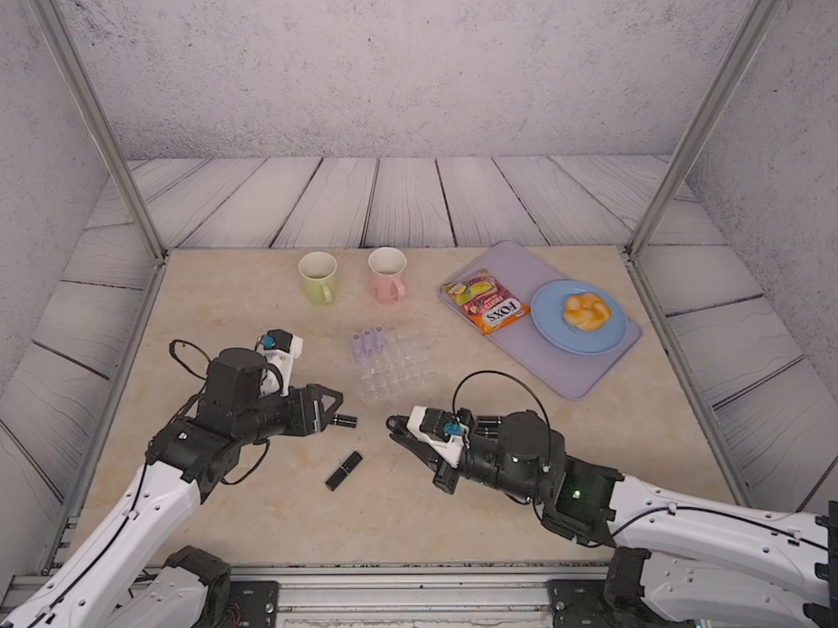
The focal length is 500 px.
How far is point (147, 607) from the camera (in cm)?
56.5
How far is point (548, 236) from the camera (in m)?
1.249
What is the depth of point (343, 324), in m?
1.097
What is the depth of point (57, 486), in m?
0.882
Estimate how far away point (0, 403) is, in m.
0.737
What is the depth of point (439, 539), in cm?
81.4
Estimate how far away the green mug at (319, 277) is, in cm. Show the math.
Edges: (319, 249), (319, 305)
Physical span: about 12.5 cm
Apparent span = 305 - 249 = 56 px
Distance = focal length * physical span / apparent span = 500 * 12.5 / 56 = 111.6 cm
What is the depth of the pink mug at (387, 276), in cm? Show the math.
Edges: (387, 246), (387, 305)
Physical span: about 12.8 cm
Apparent span = 305 - 246 = 59 px
Distance = focal length * physical span / apparent span = 500 * 12.8 / 59 = 108.5 cm
